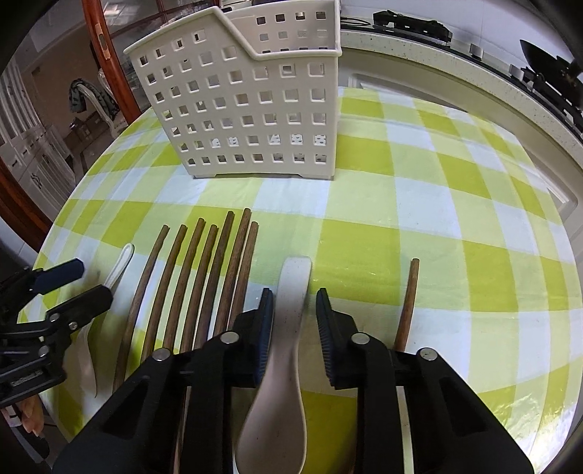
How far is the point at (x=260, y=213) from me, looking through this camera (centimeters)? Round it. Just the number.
17
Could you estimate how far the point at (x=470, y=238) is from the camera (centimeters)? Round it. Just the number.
14
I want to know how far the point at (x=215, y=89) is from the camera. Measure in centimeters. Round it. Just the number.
12
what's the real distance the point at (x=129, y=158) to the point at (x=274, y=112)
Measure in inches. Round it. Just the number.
11
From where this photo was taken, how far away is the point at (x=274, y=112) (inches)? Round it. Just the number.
5
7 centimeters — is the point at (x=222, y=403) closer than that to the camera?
Yes.
